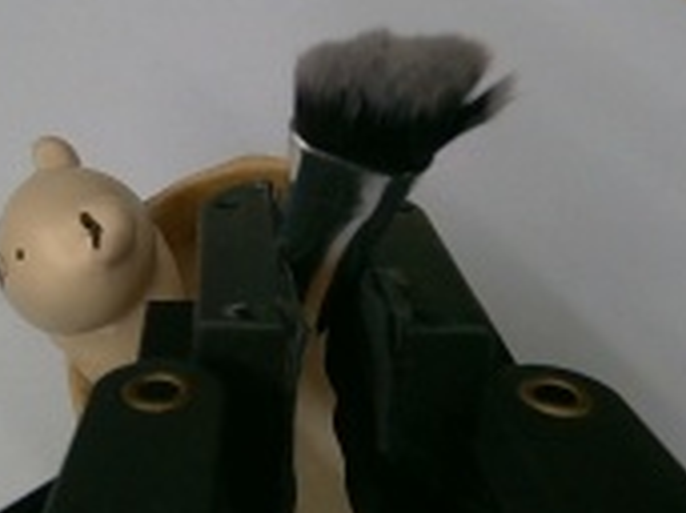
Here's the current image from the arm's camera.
How far away from the viewer does the bear at 70,254 sit? Roughly is fine. Spell it out.
Twelve centimetres
Tell me which of the surface at 18,226 and the surface at 118,174 sits nearer to the lens.
The surface at 18,226
What is the distance between the camera and the surface at 66,234? Roughly is fine. Spell it out.
Twelve centimetres
What is the distance between the camera and the surface at 539,494? Roughly is fine. Spell it out.
Seven centimetres
Looking at this photo, what's the depth of the surface at 58,182? Roughly is fine. Spell it out.
Thirteen centimetres
